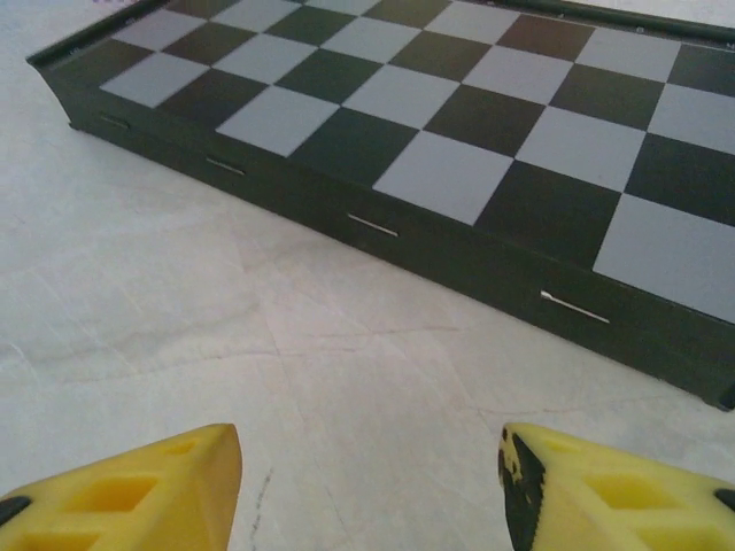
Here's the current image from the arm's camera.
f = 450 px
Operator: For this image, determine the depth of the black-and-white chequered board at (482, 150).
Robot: 18 centimeters
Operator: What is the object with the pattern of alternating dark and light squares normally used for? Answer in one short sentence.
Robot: It is normally used for playing board games such as chess or draughts.
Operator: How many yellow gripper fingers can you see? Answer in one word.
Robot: Two
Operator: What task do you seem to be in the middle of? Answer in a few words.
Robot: Approaching or handling a chessboard
